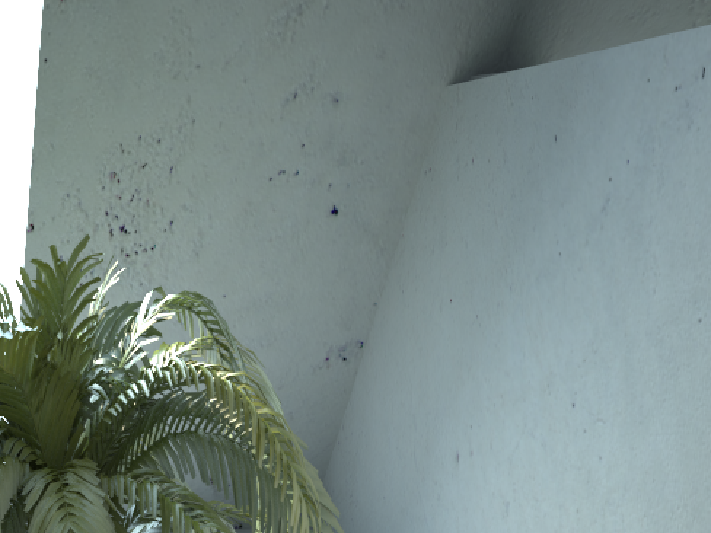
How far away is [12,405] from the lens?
200cm

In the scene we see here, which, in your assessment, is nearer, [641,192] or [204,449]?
[204,449]

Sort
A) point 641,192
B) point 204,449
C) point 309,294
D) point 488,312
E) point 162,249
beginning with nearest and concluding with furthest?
point 204,449
point 641,192
point 488,312
point 162,249
point 309,294

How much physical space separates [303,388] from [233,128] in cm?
89

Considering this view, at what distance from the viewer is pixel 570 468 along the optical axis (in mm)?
2526

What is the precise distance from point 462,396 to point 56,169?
3.44 ft

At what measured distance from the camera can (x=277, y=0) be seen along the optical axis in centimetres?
276

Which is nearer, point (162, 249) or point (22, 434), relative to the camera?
point (22, 434)

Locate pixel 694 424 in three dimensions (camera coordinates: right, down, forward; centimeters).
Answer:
(56, 26, 217)

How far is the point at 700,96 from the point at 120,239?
4.63ft

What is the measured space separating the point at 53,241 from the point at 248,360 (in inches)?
32.8

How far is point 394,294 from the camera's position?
3322 millimetres

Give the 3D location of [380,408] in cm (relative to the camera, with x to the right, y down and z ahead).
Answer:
(7, 37, 340)

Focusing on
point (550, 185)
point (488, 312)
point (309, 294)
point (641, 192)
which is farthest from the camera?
point (309, 294)

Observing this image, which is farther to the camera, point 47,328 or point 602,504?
point 602,504

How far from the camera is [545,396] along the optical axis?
2.62m

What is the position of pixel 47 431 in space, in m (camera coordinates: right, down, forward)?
(-0.50, 0.27, 2.05)

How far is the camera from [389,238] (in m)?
3.28

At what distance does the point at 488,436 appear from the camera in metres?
2.84

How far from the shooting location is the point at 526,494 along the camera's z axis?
268cm

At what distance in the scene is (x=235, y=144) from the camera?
2.96 metres

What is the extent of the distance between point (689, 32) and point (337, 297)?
4.50ft

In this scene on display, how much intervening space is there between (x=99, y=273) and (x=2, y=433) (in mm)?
1102
